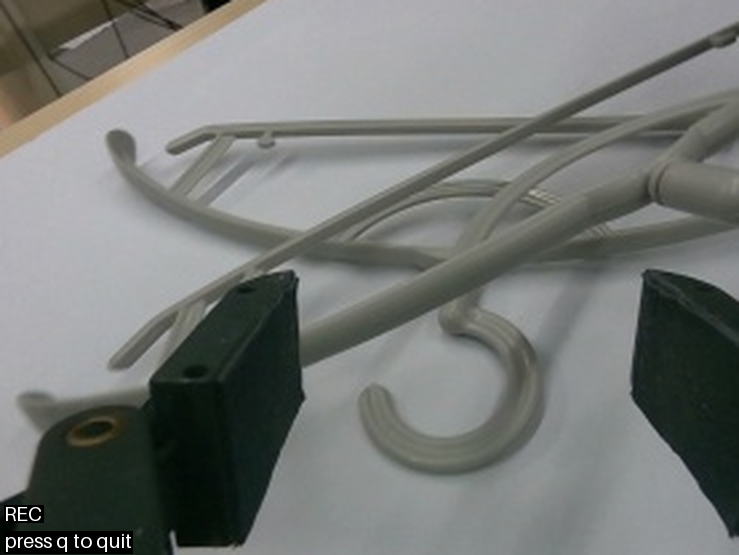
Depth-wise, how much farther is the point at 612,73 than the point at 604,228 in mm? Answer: Approximately 98 millimetres.
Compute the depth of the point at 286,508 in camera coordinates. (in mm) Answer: Approximately 191 millimetres.
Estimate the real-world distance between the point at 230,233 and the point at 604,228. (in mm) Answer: Approximately 176 millimetres.
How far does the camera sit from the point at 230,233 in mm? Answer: Approximately 293 millimetres.
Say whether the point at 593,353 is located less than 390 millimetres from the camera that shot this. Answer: Yes.
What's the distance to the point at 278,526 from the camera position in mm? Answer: Approximately 187 millimetres.
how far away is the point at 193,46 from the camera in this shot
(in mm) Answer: Approximately 487 millimetres.
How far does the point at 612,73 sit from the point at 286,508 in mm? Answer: Approximately 297 millimetres.
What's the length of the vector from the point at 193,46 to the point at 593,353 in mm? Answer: Approximately 421 millimetres.
